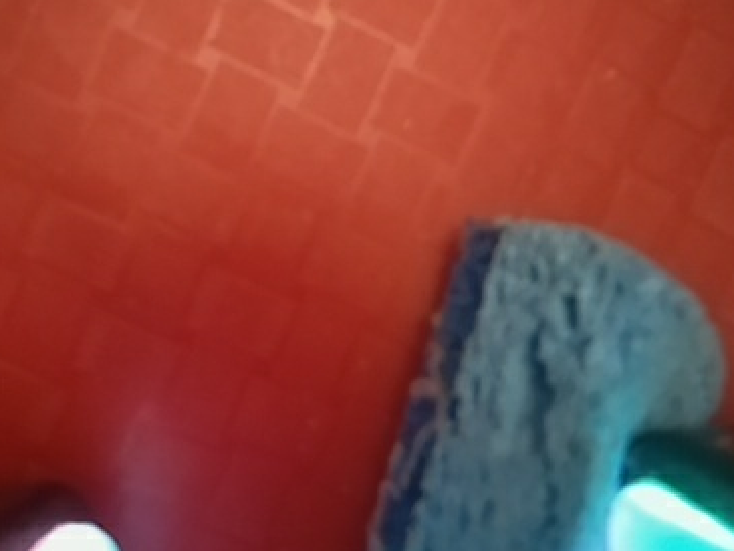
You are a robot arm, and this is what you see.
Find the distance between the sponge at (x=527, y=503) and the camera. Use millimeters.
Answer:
About 79mm
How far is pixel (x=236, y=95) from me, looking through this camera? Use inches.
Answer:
About 3.2in
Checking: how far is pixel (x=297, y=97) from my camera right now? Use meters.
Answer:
About 0.083m
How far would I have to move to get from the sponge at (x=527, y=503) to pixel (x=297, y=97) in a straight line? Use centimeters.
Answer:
About 5.7cm
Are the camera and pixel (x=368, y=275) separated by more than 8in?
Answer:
No
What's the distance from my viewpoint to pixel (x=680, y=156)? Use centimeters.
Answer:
About 8.9cm
